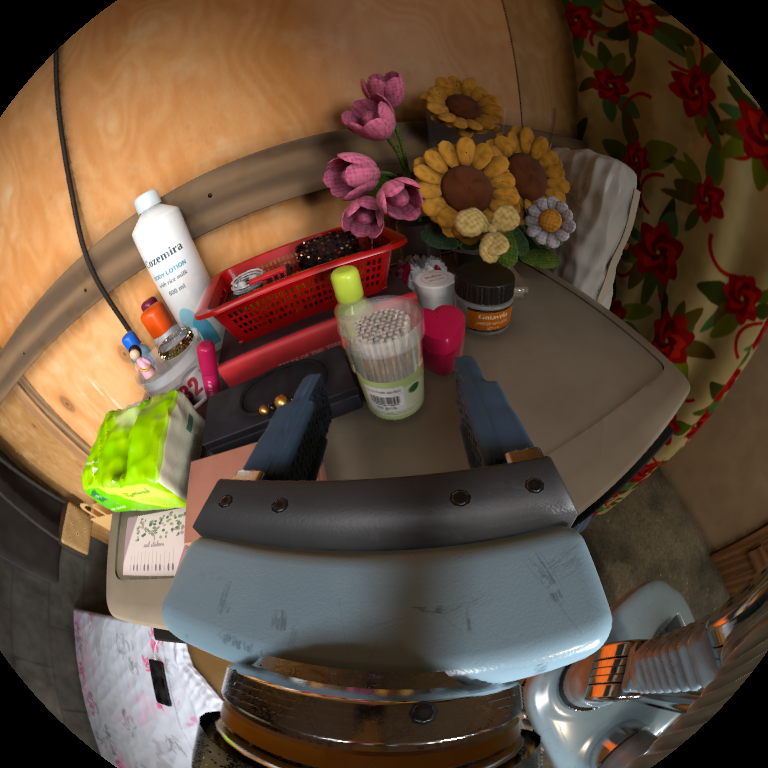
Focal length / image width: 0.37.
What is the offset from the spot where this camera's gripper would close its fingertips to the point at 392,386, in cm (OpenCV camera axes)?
(0.3, 0.0, 4.3)

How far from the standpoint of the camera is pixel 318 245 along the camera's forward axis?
0.28 m

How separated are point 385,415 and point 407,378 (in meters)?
0.04

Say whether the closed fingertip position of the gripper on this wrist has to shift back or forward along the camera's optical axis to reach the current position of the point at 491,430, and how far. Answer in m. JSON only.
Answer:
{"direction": "back", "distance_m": 0.064}

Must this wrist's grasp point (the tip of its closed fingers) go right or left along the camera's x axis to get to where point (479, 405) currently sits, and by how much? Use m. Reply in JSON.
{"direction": "right", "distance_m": 0.033}

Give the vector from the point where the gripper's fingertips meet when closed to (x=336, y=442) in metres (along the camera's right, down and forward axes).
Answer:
(-0.042, 0.045, 0.069)

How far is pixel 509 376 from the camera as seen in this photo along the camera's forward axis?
0.24 m

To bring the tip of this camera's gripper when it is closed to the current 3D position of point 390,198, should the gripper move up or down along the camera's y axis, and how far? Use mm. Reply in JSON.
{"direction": "up", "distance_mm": 150}

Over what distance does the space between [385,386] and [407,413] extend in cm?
3.9

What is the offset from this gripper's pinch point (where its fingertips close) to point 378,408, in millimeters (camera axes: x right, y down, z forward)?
(-8, 17, 67)

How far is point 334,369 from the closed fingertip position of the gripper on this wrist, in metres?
0.10

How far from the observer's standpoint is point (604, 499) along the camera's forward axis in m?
0.18

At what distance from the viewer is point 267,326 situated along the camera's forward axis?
281 mm

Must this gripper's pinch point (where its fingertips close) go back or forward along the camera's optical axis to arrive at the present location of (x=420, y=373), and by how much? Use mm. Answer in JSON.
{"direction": "forward", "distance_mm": 53}

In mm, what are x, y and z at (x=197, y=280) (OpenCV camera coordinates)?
(-240, -133, 291)

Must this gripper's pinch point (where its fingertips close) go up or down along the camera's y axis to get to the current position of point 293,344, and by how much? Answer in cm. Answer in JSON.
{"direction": "up", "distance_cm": 4.2}

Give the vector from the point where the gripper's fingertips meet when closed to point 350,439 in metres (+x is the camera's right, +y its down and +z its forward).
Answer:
(-0.030, 0.043, 0.069)

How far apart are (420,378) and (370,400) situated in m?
0.04

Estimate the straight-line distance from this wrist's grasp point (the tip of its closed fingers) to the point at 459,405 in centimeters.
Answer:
3.9

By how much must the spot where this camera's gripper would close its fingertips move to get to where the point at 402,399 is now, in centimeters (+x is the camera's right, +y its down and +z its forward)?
(1.0, 1.0, 5.6)
